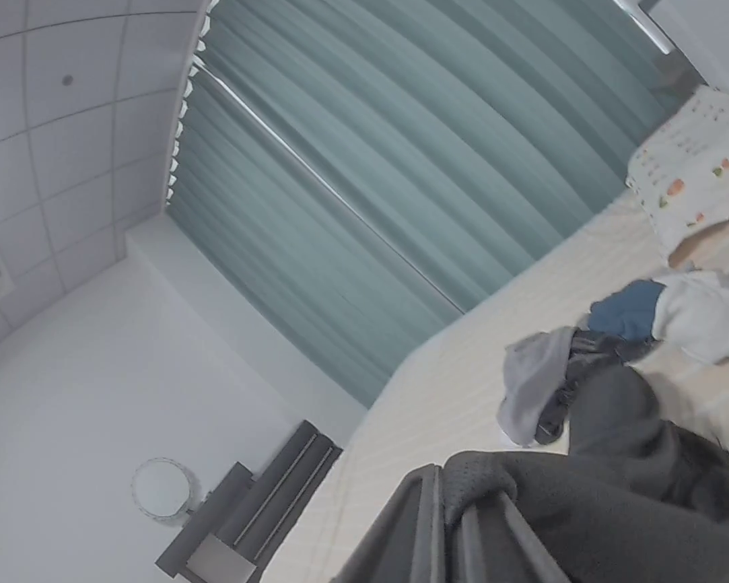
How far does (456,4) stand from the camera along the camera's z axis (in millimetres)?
1237

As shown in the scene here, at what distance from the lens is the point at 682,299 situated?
346 millimetres

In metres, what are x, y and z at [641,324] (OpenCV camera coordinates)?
(0.432, 0.056, 0.438)

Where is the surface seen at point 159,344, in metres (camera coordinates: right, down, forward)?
(-1.890, 0.476, 3.049)

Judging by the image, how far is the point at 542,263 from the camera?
1278 millimetres

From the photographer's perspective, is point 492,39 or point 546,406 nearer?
point 546,406

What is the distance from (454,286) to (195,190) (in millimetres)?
2353

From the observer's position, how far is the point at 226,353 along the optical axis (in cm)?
308.4

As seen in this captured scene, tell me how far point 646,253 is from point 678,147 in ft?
1.095

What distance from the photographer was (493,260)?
181.1 centimetres

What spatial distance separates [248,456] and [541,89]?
3349 mm

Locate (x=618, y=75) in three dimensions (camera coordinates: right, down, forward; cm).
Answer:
(101.0, -91.3, 104.7)

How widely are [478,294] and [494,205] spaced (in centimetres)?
56.6

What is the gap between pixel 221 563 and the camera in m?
2.198

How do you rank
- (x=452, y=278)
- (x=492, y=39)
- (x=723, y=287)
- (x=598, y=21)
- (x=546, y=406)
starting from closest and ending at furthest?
(x=723, y=287), (x=546, y=406), (x=598, y=21), (x=492, y=39), (x=452, y=278)

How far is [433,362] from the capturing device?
1.577 metres

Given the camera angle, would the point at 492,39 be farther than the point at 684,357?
Yes

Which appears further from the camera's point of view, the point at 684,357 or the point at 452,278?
the point at 452,278

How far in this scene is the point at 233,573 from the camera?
2.200 m

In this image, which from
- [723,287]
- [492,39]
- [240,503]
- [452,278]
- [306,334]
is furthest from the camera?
[306,334]

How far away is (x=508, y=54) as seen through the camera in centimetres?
124.5

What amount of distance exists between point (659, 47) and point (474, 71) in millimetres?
819

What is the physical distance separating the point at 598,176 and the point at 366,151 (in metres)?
1.218
